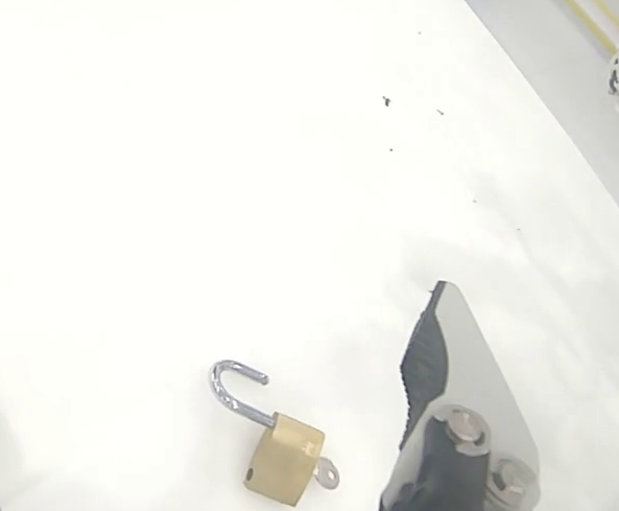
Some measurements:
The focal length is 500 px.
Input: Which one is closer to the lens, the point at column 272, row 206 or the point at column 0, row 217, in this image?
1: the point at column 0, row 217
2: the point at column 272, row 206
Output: 1
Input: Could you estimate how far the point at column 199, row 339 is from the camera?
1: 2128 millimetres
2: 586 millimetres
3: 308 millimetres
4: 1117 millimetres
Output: 3
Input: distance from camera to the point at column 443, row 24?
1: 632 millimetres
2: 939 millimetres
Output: 1
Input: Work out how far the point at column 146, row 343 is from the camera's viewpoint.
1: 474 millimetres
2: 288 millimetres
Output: 2
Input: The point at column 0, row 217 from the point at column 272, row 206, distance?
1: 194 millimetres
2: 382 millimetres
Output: 1
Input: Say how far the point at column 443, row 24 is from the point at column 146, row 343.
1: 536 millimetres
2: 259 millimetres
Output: 1
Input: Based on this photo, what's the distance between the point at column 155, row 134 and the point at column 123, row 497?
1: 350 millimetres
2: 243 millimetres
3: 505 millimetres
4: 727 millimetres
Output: 2
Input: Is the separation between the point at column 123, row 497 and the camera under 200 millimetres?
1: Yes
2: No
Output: 2
